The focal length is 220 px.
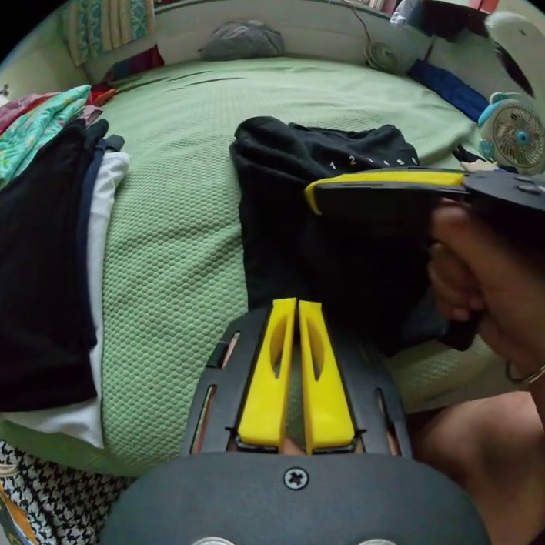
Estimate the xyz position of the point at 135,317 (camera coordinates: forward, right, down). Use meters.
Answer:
(0.199, -0.143, 0.040)

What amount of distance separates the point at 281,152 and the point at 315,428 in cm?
25.2

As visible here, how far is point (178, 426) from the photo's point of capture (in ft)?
0.529

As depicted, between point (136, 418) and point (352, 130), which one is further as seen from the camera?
point (352, 130)

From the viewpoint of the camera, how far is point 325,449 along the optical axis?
0.052m

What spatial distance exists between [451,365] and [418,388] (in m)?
0.053

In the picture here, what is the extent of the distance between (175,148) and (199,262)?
230mm

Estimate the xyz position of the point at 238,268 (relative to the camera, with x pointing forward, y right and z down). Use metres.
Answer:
(0.224, -0.036, -0.005)

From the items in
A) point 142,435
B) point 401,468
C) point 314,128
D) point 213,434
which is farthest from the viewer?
point 314,128

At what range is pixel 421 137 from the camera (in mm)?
389

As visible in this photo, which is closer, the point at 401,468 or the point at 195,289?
the point at 401,468

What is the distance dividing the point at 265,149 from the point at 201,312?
18.7 cm

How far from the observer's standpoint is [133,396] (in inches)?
6.53

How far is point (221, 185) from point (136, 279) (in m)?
0.152

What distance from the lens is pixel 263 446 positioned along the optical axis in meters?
0.054

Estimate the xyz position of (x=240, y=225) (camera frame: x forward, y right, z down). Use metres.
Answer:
(0.244, -0.036, -0.054)

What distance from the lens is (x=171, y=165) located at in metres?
0.289

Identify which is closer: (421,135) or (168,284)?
(168,284)

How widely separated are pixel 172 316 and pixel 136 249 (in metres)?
0.098

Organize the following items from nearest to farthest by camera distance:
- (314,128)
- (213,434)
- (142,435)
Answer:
(213,434) < (142,435) < (314,128)

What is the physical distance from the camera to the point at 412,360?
0.177 m

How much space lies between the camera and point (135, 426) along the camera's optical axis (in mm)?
155

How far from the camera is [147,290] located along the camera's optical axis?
0.209 metres
